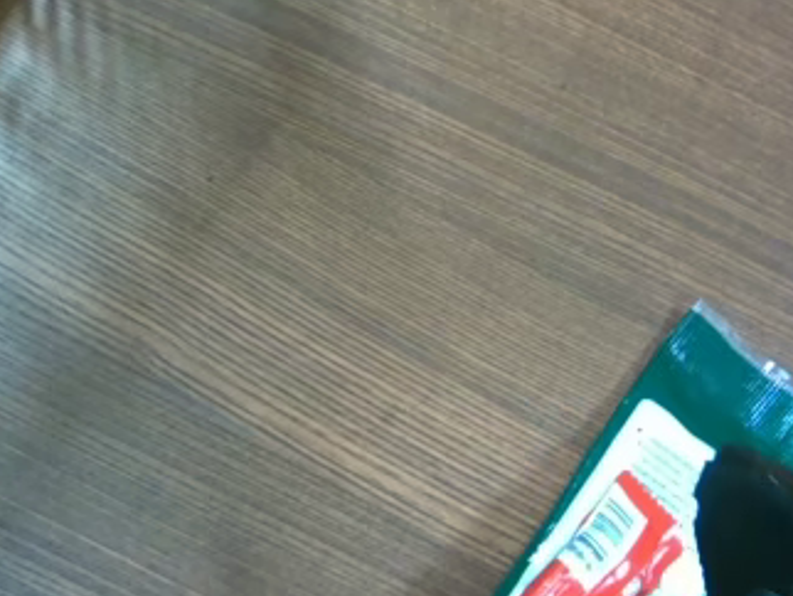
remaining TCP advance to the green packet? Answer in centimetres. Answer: 16.2
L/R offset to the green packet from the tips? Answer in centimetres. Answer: right 15.6
